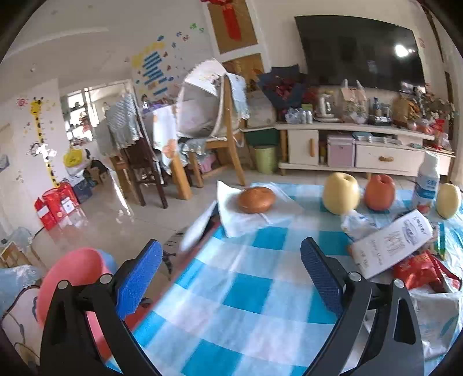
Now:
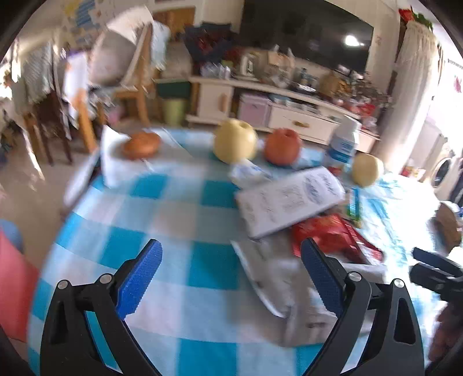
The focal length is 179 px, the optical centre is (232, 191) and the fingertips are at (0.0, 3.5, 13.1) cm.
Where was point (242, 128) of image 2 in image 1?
[347, 180]
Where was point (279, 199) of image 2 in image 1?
[386, 244]
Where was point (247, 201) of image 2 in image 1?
[361, 249]
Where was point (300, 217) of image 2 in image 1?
[400, 258]
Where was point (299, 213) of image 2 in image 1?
[400, 255]
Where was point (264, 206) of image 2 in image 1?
[375, 252]
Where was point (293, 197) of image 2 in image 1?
[395, 241]
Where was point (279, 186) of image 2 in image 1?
[384, 234]
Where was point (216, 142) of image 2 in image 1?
[325, 195]
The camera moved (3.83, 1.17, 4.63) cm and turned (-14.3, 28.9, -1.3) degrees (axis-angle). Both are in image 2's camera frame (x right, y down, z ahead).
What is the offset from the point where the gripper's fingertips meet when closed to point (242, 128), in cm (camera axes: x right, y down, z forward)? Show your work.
In image 1: (347, 180)
Lens distortion: too large to triangulate
Estimated depth ≈ 28.8 cm
Right of the camera ≈ 1.7 cm
Down from the camera ≈ -10.7 cm
From the fingertips = (right, down, depth) - fingertips = (1.7, -10.7, 28.8) - (0.0, 3.5, 13.1) = (1.7, -14.2, 15.7) cm
Between the fingers? no
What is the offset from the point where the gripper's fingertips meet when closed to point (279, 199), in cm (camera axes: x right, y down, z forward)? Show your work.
In image 1: (386, 244)
Lens distortion: too large to triangulate
Estimated depth ≈ 19.5 cm
Right of the camera ≈ 5.3 cm
Down from the camera ≈ 0.9 cm
From the fingertips = (right, down, depth) - fingertips = (5.3, 0.9, 19.5) - (0.0, 3.5, 13.1) = (5.3, -2.6, 6.4) cm
Between the fingers? no
